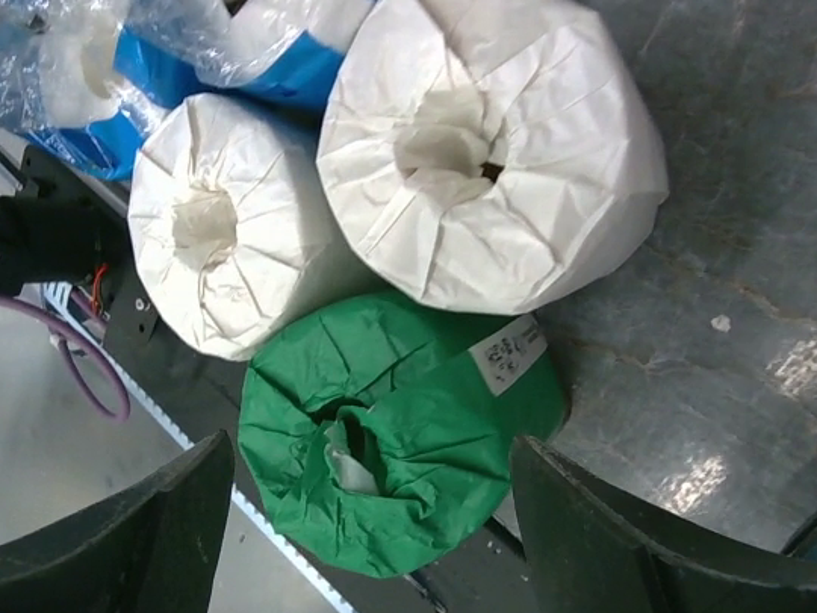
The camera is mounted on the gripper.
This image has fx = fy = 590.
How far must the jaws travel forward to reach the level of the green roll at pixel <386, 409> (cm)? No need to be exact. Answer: Moving straight along its axis, the tool tip reaches the level of the green roll at pixel <386, 409> after 4 cm.
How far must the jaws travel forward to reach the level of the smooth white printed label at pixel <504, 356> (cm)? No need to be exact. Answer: Moving straight along its axis, the tool tip reaches the level of the smooth white printed label at pixel <504, 356> after 6 cm.
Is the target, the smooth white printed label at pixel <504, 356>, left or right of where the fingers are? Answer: With respect to the fingers, the smooth white printed label at pixel <504, 356> is located on the right.
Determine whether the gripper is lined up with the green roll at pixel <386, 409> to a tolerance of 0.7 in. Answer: nope
